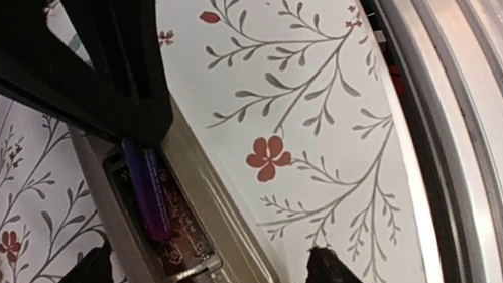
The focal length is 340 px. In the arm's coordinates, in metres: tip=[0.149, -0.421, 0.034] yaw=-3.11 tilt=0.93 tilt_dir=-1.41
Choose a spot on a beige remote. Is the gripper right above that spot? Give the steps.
Beige remote: pixel (227, 223)
Going straight down, the gripper lands at: (215, 264)
Offset right in the image ~ 0.004 m
Offset up in the image ~ 0.014 m
Image right, in the arm's axes = (cos(yaw), sin(yaw)) = (cos(-3.11), sin(-3.11)) = (-1.000, -0.032)
Image up, in the arm's axes = (-sin(yaw), cos(yaw)) = (0.032, -1.000)
Move = offset right * image right + offset up * image up = 0.004 * (-1.000, -0.032) + 0.014 * (0.032, -1.000) = (-0.004, -0.014) m
Target = tip + move = (0.149, -0.421) + (-0.004, -0.014) = (0.145, -0.435) m
Distance to move = sqrt((-0.004)**2 + (-0.014)**2) = 0.015 m
Lined up (within 0.02 m)? 0.015 < 0.02, so yes
